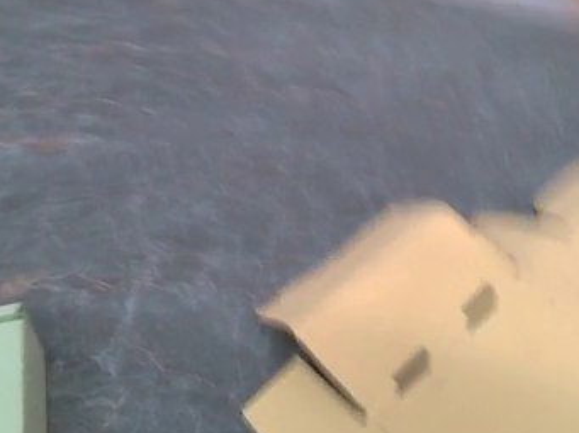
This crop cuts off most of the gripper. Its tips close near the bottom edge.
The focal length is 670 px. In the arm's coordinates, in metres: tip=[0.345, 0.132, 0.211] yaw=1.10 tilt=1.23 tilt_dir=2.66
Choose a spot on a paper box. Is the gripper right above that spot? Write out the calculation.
Paper box: at (430, 416)
Spot straight below the gripper: below the image
Gap right in the image ≈ 0.067 m
Gap up in the image ≈ 0.072 m
Image right, in the arm's axes = (cos(yaw), sin(yaw)) = (cos(1.10), sin(1.10)) = (0.454, 0.891)
Image up, in the arm's axes = (-sin(yaw), cos(yaw)) = (-0.891, 0.454)
Move = gap right × image right + gap up × image up = 0.067 × (0.454, 0.891) + 0.072 × (-0.891, 0.454) = (-0.034, 0.092) m
Target = tip + move = (0.345, 0.132) + (-0.034, 0.092) = (0.311, 0.224) m
Length of the move = √((-0.034)² + 0.092²) = 0.098 m
Lined up (within 0.02 m)? 0.098 ≥ 0.02, so no
